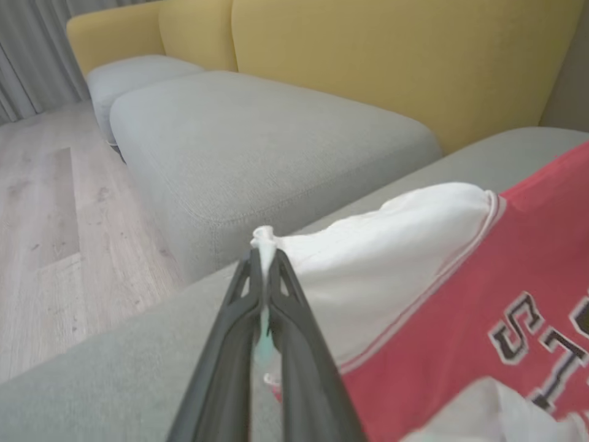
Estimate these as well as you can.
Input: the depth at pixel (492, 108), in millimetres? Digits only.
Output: 649
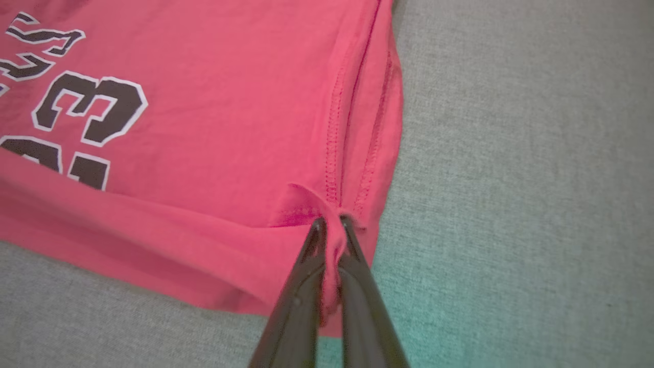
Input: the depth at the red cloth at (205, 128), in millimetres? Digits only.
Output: 139
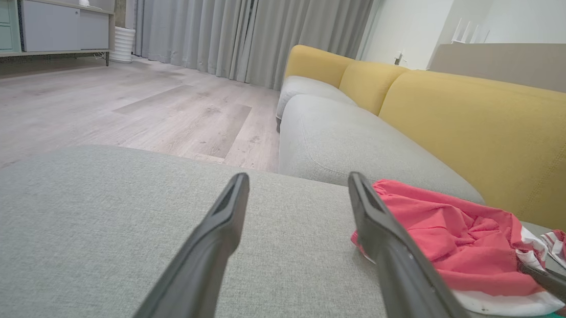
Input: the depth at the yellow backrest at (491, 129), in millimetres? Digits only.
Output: 765
